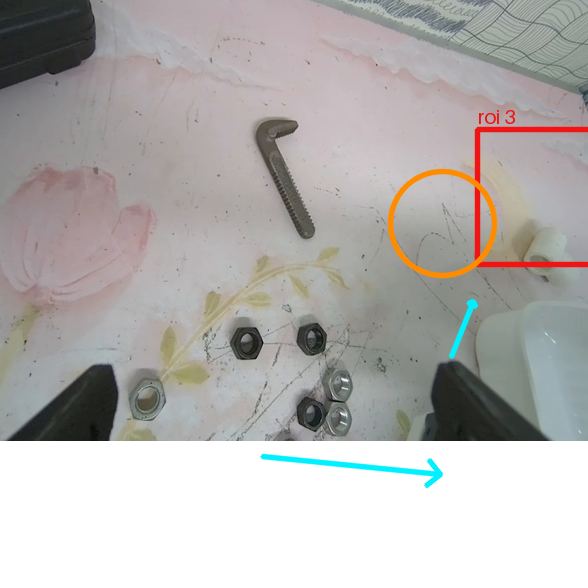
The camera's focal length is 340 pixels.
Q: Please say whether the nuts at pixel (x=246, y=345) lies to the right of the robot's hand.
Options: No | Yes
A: No
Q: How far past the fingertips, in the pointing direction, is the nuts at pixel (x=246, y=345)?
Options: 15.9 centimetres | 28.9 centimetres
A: 15.9 centimetres
